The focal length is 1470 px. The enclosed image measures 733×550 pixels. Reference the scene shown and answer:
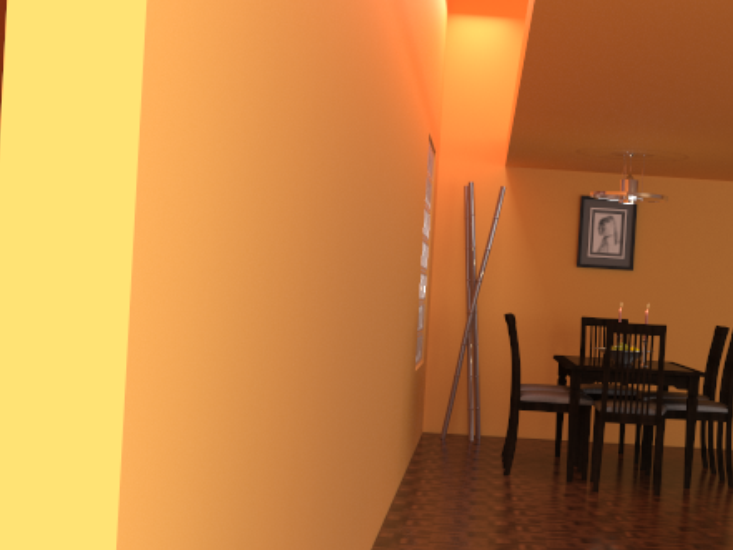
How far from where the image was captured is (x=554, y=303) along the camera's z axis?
930cm

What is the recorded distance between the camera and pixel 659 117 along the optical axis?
6391 mm

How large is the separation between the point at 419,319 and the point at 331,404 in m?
4.88

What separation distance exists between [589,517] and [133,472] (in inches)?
186

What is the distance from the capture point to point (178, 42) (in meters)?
1.55

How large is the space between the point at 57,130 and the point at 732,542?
14.9ft

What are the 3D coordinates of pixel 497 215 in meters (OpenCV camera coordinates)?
(0.80, -0.37, 9.02)

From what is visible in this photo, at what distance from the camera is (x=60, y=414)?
4.60ft

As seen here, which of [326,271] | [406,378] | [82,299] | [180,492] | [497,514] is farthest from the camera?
[406,378]

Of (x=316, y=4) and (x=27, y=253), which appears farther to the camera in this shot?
(x=316, y=4)

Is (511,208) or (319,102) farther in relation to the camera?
(511,208)

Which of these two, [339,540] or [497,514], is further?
[497,514]

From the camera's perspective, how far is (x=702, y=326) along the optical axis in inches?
363

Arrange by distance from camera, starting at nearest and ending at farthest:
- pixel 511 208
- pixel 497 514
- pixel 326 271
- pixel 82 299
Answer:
pixel 82 299
pixel 326 271
pixel 497 514
pixel 511 208

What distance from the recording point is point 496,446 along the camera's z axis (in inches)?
342

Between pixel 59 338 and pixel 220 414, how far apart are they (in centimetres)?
53

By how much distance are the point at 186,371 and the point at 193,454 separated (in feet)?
0.40

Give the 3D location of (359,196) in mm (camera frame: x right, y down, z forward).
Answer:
(-14, -197, 3772)

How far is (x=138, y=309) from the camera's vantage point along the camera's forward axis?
1.43 m

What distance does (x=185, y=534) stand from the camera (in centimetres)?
172

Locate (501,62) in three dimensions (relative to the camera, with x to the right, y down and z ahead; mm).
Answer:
(853, -1346, 9349)

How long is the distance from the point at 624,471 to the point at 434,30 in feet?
8.22

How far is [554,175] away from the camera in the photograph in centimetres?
932
